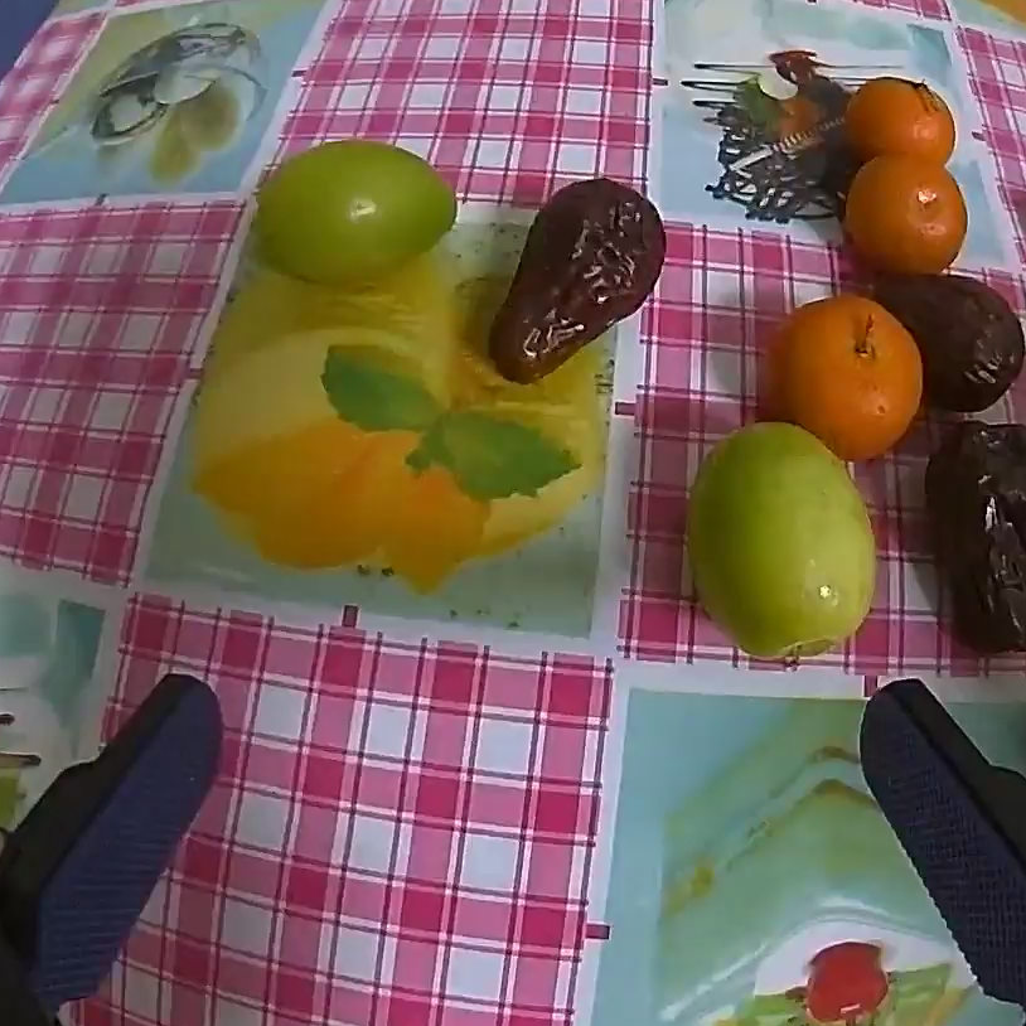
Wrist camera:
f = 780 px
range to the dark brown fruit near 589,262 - 7.2 inches
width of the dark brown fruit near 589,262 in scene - 1.2 inches
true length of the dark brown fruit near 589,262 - 2.1 inches
